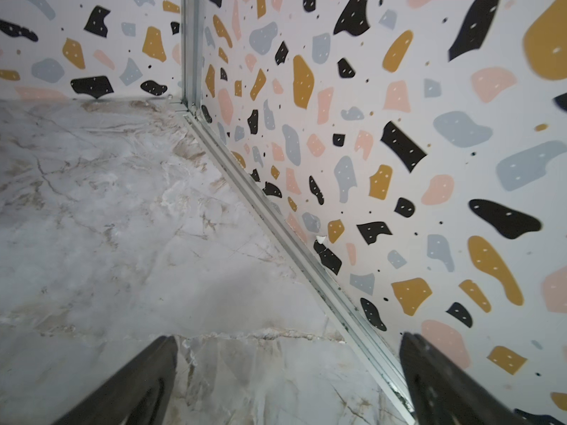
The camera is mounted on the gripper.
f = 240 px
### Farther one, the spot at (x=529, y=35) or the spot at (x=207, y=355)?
the spot at (x=207, y=355)

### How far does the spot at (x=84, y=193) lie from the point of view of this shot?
11.8 in

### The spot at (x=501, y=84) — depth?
6.6 in

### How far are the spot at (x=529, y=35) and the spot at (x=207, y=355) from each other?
13.5 in

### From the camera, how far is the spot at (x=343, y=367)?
10.1 in

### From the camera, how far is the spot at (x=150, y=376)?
3.1 in

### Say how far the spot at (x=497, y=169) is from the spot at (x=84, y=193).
16.9 in

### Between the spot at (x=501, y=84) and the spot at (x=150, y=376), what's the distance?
10.2 in

